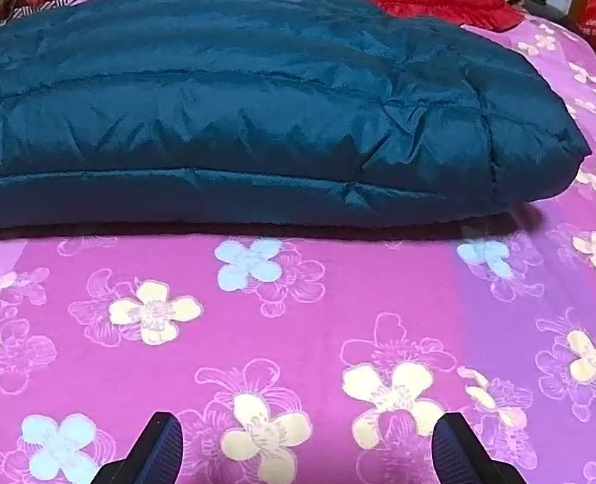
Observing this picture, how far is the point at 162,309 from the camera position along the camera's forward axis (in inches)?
8.23

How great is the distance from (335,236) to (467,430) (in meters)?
0.167

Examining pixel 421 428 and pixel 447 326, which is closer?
pixel 421 428

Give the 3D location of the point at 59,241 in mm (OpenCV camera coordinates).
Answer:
(-144, -4, 239)

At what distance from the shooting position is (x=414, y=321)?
8.39 inches

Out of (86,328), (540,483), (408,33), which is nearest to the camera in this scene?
(540,483)

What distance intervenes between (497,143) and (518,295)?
88 millimetres

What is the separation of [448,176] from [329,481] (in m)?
0.159

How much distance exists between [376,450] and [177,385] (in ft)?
0.299

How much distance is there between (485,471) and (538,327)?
16.7 centimetres

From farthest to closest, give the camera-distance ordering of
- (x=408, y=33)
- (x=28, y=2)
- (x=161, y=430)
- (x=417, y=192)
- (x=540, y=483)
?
(x=28, y=2), (x=408, y=33), (x=417, y=192), (x=540, y=483), (x=161, y=430)

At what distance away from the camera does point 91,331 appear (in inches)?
7.74

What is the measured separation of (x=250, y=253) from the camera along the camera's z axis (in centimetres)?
23.9

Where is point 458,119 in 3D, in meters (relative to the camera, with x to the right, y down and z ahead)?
(0.084, -0.067, 0.217)

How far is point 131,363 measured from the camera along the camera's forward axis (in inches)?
7.33

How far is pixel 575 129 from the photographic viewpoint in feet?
0.683

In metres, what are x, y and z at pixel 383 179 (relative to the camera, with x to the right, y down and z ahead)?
(0.043, -0.032, 0.220)

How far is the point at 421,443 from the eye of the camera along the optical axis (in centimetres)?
16.7

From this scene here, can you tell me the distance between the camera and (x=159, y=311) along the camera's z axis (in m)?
0.207

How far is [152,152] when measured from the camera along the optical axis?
0.205 meters

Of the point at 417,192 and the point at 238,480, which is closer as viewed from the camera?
the point at 238,480

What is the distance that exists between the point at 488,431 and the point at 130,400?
16.2 cm

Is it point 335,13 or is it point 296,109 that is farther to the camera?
point 335,13
